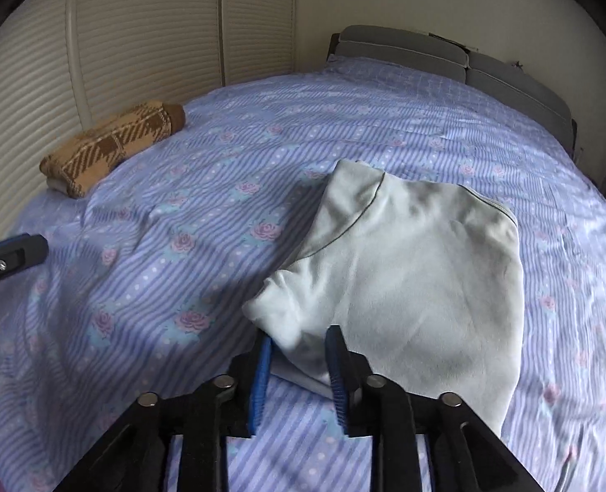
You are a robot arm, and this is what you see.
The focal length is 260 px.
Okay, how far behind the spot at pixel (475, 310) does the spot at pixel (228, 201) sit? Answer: 9.8 cm.
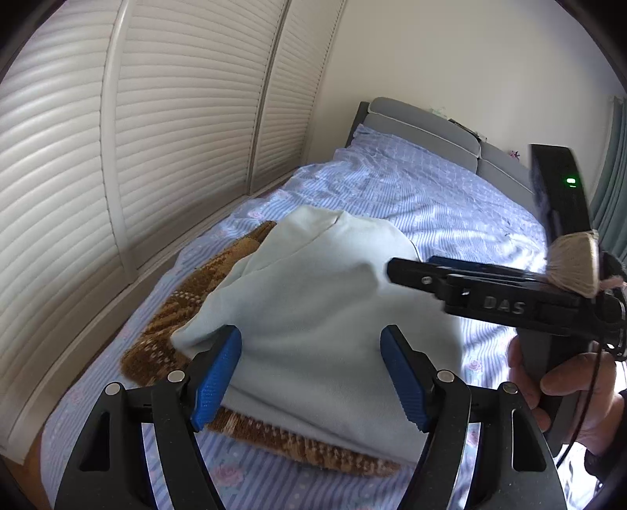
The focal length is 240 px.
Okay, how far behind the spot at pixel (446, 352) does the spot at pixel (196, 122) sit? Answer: 62.0 cm.
